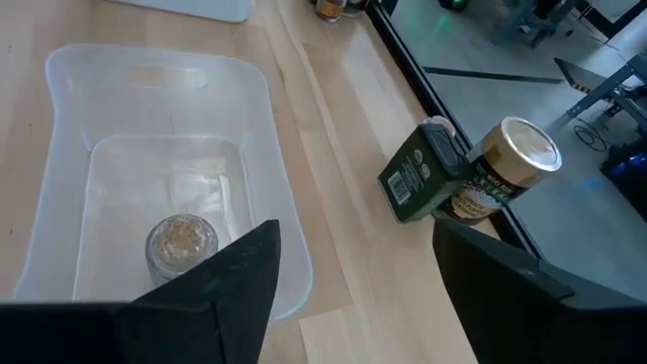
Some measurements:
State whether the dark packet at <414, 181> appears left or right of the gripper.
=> right
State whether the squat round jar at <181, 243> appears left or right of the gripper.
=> left
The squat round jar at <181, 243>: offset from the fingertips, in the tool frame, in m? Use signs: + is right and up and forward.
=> [-0.089, -0.041, 0.063]
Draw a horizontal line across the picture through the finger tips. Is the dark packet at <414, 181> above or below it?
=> above
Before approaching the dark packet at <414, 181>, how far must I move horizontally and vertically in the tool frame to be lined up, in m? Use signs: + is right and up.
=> [0.072, -0.049]
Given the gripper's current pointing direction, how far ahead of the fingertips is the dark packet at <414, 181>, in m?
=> 0.183
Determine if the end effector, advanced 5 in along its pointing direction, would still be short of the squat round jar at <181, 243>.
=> no
